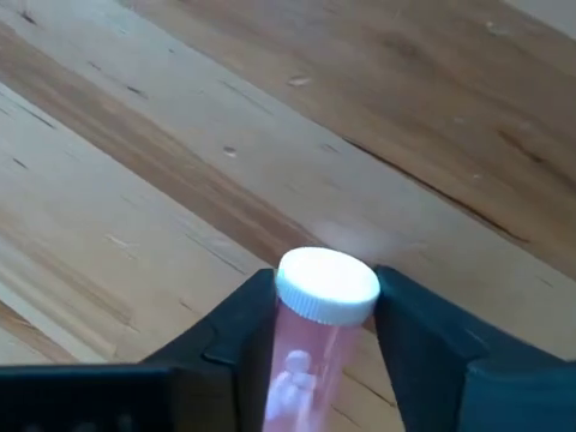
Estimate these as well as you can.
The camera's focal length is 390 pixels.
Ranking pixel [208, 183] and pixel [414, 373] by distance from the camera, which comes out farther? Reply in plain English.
Between pixel [208, 183] and pixel [414, 373], the one lying at greater depth is pixel [208, 183].
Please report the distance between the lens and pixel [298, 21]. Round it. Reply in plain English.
The depth of pixel [298, 21] is 4 inches.
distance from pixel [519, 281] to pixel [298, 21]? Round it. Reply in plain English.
Between pixel [519, 281] and pixel [298, 21], the distance is 3 inches.
